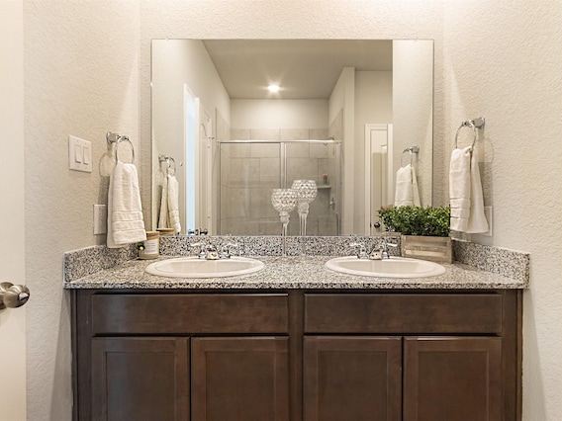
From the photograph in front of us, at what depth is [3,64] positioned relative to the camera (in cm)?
77

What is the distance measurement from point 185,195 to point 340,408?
4.13ft

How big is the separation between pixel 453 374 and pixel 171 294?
3.53ft

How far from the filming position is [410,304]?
1299 mm

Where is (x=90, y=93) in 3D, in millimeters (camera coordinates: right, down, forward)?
(-782, -481, 1389)

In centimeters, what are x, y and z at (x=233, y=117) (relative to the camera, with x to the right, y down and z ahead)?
(-27, -52, 190)

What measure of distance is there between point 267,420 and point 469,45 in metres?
1.85

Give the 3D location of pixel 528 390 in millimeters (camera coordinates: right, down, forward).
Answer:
(891, 650, 1281)

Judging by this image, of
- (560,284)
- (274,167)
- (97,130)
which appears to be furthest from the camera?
(274,167)

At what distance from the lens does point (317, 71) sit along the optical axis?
1.90 m

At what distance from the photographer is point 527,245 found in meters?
1.28

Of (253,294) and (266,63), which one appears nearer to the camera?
(253,294)

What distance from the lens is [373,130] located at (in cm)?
189

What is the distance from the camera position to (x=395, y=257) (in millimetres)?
1812

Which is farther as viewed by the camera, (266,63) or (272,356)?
(266,63)

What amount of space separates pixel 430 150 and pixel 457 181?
40cm

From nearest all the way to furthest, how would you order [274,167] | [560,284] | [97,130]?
[560,284], [97,130], [274,167]

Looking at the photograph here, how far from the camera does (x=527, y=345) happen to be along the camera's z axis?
4.23ft

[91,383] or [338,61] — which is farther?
[338,61]

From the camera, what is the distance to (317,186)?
189cm

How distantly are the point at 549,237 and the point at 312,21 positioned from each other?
1.50 meters

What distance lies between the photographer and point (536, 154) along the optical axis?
4.04 feet

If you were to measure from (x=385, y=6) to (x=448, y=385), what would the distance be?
1846 millimetres
